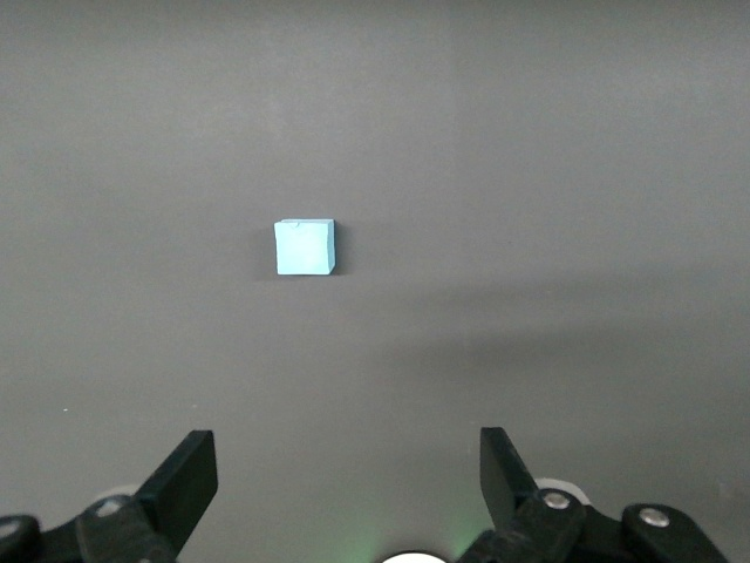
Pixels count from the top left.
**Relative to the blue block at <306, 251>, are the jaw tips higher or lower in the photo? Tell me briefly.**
In the photo, the jaw tips appear lower than the blue block at <306, 251>.

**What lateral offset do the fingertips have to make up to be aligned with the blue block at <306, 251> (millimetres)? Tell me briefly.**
About 74 millimeters to the left.

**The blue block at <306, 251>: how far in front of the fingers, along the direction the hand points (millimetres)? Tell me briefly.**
The blue block at <306, 251>: 368 millimeters.

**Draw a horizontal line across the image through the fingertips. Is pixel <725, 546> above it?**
No.

